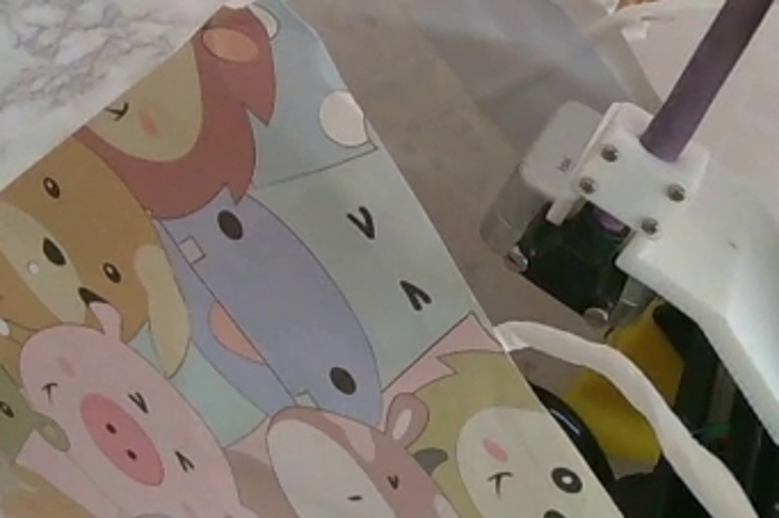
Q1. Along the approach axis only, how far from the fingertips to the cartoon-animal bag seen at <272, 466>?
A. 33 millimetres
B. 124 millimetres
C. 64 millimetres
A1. C

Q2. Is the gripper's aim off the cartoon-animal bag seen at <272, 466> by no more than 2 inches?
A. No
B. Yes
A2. A

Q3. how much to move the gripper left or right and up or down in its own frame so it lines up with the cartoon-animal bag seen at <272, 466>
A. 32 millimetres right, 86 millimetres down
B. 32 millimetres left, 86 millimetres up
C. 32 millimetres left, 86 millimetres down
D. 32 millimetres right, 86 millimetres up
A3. C

